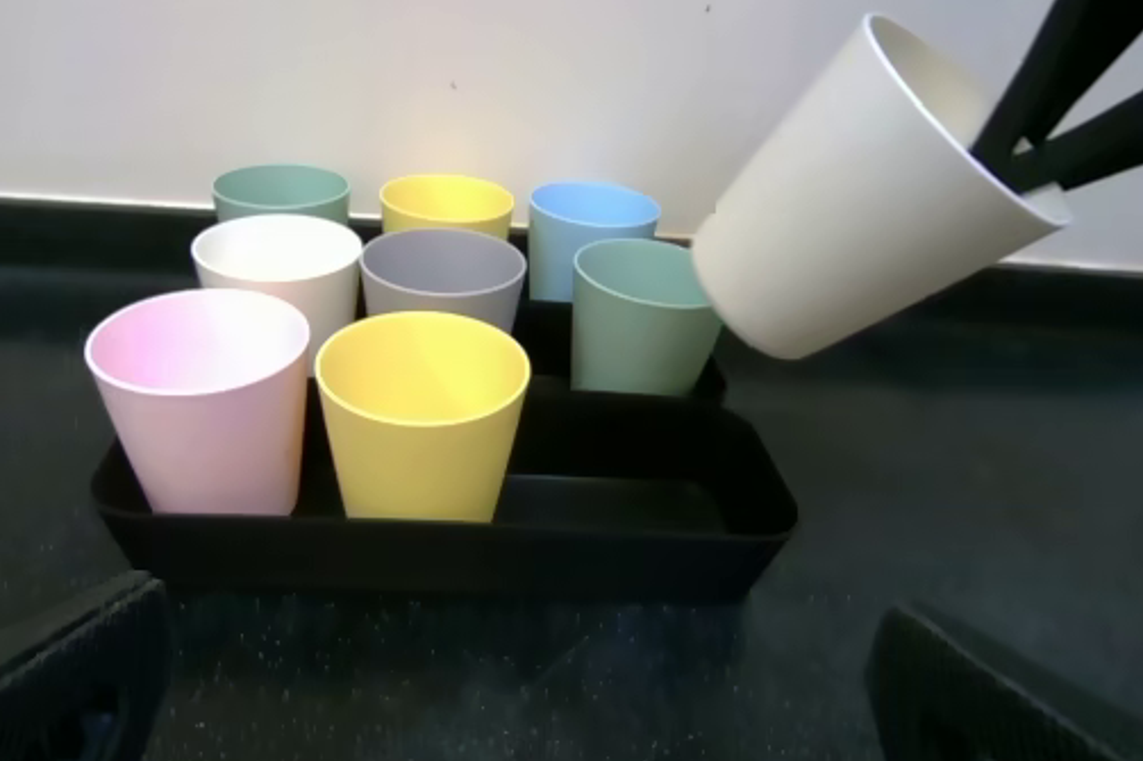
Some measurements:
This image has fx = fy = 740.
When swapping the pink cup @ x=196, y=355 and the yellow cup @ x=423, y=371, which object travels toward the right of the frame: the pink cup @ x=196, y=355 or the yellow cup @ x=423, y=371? the pink cup
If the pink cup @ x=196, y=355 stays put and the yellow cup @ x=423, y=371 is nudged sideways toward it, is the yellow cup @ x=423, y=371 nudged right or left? left
